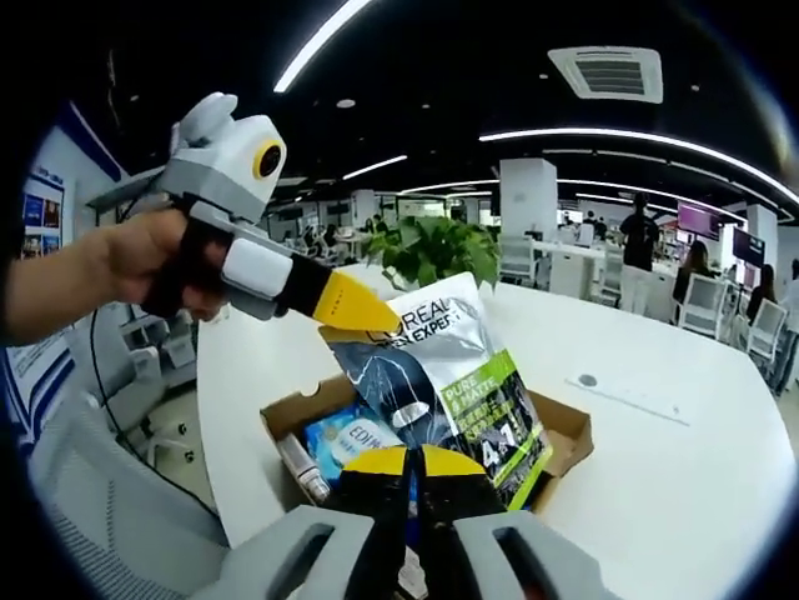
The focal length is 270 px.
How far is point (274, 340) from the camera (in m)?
0.676
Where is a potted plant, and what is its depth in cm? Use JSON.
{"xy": [422, 250], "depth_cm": 61.5}
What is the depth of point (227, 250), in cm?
9.7
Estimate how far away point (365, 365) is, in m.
0.130
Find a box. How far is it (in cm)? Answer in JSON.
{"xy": [567, 425], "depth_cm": 29.3}
